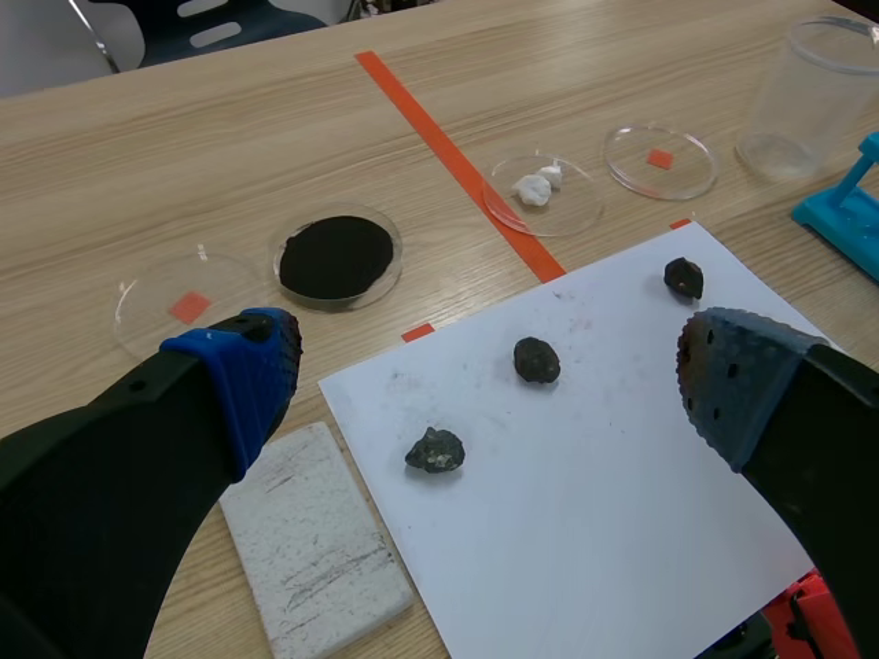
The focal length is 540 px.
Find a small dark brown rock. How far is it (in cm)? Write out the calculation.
Pixel: (684, 280)
Edges: (665, 267), (703, 286)
Size in pixels = √((703 - 665)² + (286 - 267)²) = 42 px
Physical size ≈ 2.7 cm
Distance = focal length · physical size / size in pixels = 540 · 2.7 / 42 = 34.7 cm
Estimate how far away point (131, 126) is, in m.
0.445
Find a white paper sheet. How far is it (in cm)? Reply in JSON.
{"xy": [591, 532], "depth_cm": 26.7}
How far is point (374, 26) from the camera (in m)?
0.555
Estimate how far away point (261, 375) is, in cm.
9.7
